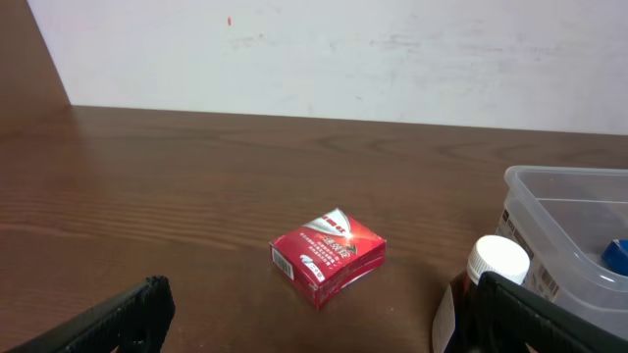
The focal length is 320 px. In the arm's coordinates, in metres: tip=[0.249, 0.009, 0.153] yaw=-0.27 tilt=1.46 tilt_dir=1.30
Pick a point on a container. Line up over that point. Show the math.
Container: pixel (576, 202)
Where the gripper would land: below the image
Error right in the image ≈ 0.251 m
Error up in the image ≈ 0.180 m
Image right, in the arm's axes = (cos(yaw), sin(yaw)) = (cos(-0.27), sin(-0.27)) = (0.964, -0.267)
Image up, in the arm's axes = (-sin(yaw), cos(yaw)) = (0.267, 0.964)
Move = error right × image right + error up × image up = 0.251 × (0.964, -0.267) + 0.180 × (0.267, 0.964) = (0.290, 0.107) m
New position = tip + move = (0.249, 0.009) + (0.290, 0.107) = (0.539, 0.116) m
Length of the move = √(0.290² + 0.107²) = 0.309 m
Lined up before the move (within 0.02 m)? 0.309 ≥ 0.02, so no
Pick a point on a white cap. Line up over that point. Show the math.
White cap: pixel (497, 255)
Where the gripper would land: below the image
Error right in the image ≈ 0.107 m
Error up in the image ≈ 0.069 m
Image right, in the arm's axes = (cos(yaw), sin(yaw)) = (cos(-0.27), sin(-0.27)) = (0.964, -0.267)
Image up, in the arm's axes = (-sin(yaw), cos(yaw)) = (0.267, 0.964)
Move = error right × image right + error up × image up = 0.107 × (0.964, -0.267) + 0.069 × (0.267, 0.964) = (0.122, 0.038) m
New position = tip + move = (0.249, 0.009) + (0.122, 0.038) = (0.371, 0.047) m
Length of the move = √(0.122² + 0.038²) = 0.128 m
Lined up before the move (within 0.02 m)? 0.128 ≥ 0.02, so no
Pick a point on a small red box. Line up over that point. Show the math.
Small red box: pixel (330, 251)
Where the gripper would land: below the image
Error right in the image ≈ 0.017 m
Error up in the image ≈ 0.140 m
Image right, in the arm's axes = (cos(yaw), sin(yaw)) = (cos(-0.27), sin(-0.27)) = (0.964, -0.267)
Image up, in the arm's axes = (-sin(yaw), cos(yaw)) = (0.267, 0.964)
Move = error right × image right + error up × image up = 0.017 × (0.964, -0.267) + 0.140 × (0.267, 0.964) = (0.054, 0.130) m
New position = tip + move = (0.249, 0.009) + (0.054, 0.130) = (0.303, 0.139) m
Length of the move = √(0.054² + 0.130²) = 0.141 m
Lined up before the move (within 0.02 m)? 0.141 ≥ 0.02, so no
